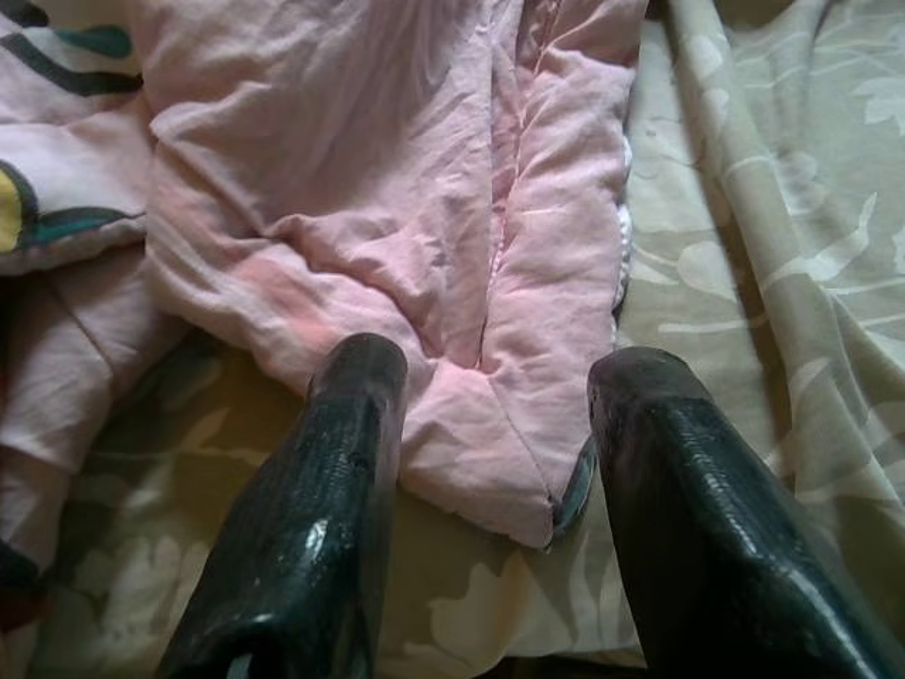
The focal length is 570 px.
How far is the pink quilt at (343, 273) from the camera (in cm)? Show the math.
Physical size ≈ 17.1 cm
Endpoints: (150, 273), (622, 273)
Size in the image = 622 − 150 = 472 px
Depth = focal length × physical size ÷ size in the image = 570 × 17.1 ÷ 472 = 20.7 cm
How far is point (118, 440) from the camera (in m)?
0.208
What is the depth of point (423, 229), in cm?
21.3
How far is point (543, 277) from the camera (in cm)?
22.1
